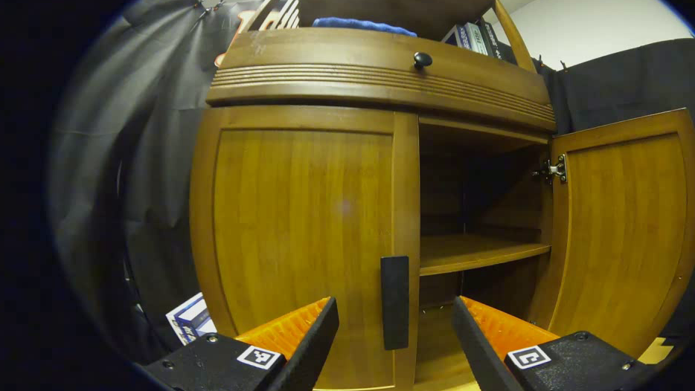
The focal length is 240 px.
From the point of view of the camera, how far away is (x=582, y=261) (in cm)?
21.0

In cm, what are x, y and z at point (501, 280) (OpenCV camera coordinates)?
(33.7, 22.7, 42.5)

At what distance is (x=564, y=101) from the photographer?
0.740m

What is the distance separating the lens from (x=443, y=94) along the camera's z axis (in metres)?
0.264

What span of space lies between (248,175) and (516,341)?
0.903ft

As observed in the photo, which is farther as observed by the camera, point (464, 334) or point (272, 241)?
point (272, 241)

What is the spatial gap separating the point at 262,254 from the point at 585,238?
43.9 cm

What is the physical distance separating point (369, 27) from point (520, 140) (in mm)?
324

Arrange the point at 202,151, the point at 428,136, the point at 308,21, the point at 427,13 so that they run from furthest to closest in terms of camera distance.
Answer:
the point at 308,21 → the point at 427,13 → the point at 428,136 → the point at 202,151

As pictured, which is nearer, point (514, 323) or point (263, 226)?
point (514, 323)

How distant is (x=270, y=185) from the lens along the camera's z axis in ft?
0.819

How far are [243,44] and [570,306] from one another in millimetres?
683

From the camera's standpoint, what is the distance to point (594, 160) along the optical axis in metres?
0.194

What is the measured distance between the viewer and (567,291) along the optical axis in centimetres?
22.7

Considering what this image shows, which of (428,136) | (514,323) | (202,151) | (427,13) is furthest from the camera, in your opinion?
(427,13)

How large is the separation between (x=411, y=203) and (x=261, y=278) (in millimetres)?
200

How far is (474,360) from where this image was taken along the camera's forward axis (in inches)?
3.09

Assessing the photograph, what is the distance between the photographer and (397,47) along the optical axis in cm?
27.0

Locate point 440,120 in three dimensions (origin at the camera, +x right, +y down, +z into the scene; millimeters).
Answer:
(116, -111, 274)

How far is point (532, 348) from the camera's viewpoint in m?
0.055

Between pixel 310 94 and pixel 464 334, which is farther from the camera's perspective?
pixel 310 94

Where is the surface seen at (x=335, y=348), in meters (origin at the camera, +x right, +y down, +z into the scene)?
(-0.028, 0.224, 0.251)

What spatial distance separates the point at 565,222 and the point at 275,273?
1.373 feet
